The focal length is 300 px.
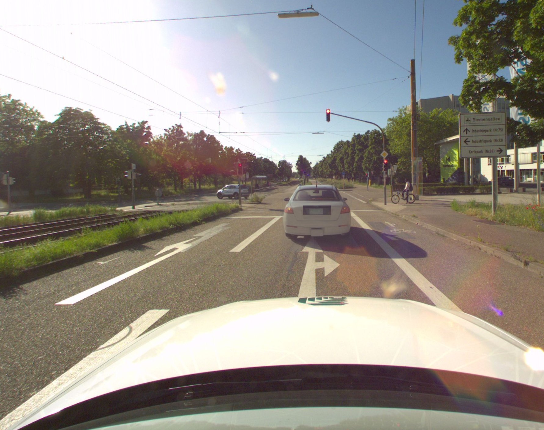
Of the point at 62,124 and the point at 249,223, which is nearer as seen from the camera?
the point at 249,223

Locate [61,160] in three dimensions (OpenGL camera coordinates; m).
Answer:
(-26.05, 7.07, -41.86)

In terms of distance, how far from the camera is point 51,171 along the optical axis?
41.2 meters

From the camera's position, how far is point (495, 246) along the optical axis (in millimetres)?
5913

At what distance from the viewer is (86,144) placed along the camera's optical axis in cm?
4327

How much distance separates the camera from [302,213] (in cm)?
775

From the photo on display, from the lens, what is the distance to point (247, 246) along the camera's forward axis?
7.65m

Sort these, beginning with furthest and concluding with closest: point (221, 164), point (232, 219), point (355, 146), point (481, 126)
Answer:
point (221, 164), point (355, 146), point (232, 219), point (481, 126)

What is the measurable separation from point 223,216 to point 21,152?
48.0 meters

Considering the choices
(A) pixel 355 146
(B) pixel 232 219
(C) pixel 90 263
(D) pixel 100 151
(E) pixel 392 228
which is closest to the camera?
(C) pixel 90 263

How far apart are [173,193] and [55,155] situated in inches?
709

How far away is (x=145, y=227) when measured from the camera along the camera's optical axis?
9705mm

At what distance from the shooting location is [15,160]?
48401mm

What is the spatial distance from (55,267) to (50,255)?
0.37m

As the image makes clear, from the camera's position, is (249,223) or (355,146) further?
(355,146)

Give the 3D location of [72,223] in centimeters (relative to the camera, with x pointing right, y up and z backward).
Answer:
(-926, -26, -1600)

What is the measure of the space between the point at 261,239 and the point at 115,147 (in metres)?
44.6

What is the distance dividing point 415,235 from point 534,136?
845 centimetres

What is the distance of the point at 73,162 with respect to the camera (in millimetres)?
41346

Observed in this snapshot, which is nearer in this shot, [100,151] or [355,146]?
[100,151]

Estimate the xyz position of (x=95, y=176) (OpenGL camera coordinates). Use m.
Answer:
(-23.06, 5.27, -43.70)

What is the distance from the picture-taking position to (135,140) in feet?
152

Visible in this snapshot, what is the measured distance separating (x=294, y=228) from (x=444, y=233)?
14.8 ft
